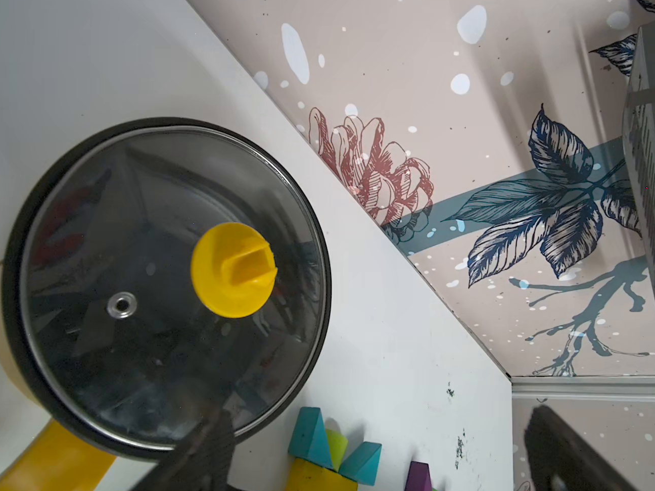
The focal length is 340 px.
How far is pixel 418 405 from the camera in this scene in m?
0.534

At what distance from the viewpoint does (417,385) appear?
0.542 m

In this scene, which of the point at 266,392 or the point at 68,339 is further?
the point at 266,392

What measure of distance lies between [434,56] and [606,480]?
389mm

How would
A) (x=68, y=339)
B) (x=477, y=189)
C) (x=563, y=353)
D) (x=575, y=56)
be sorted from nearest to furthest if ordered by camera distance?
(x=68, y=339) → (x=575, y=56) → (x=477, y=189) → (x=563, y=353)

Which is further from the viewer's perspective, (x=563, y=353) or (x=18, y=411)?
(x=563, y=353)

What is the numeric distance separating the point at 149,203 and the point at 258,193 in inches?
3.22

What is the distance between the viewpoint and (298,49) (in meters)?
0.404

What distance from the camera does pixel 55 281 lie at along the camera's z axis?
0.155 meters

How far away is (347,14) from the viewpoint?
357 mm

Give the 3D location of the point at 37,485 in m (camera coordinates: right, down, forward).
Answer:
(-0.105, 0.083, 0.148)

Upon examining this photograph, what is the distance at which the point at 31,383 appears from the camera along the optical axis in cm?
14.7

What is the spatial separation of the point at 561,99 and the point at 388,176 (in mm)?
242

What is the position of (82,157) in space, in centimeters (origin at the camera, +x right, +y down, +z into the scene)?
(-10.8, -3.8, 17.1)

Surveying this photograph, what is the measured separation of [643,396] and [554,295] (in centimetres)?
38.2

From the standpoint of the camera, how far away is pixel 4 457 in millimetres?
231

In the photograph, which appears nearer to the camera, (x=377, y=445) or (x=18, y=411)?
(x=18, y=411)

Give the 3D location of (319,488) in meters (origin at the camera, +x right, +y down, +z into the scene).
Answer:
(-0.004, 0.228, 0.358)

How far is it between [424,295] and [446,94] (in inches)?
13.60

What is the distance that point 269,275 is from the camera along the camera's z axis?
186 millimetres

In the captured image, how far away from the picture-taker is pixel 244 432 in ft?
0.655

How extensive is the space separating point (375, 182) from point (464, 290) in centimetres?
31.0

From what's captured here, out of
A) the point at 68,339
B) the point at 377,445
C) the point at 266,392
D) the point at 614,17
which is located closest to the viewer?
the point at 68,339
